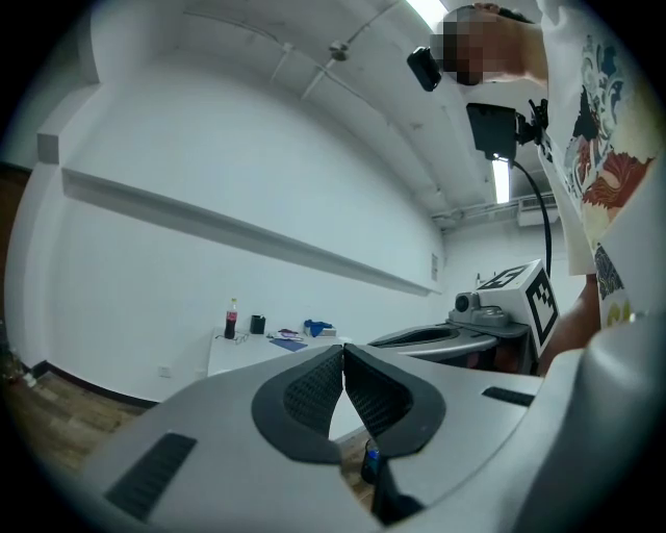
Q1. The spot at pixel (x=480, y=210) closer than the spot at pixel (x=311, y=264)? True or false?
A1. false

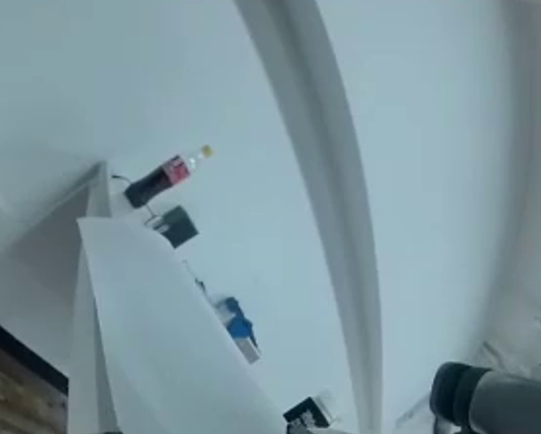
Q2. The spot at pixel (x=360, y=370) closer than the spot at pixel (x=133, y=55)? True or false?
A2. false

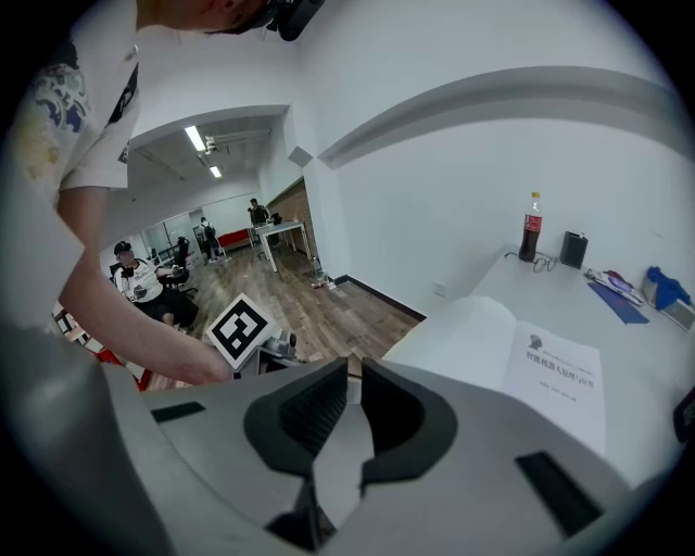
Q3. The spot at pixel (x=273, y=300) closer than the spot at pixel (x=285, y=250)? True or false?
A3. true

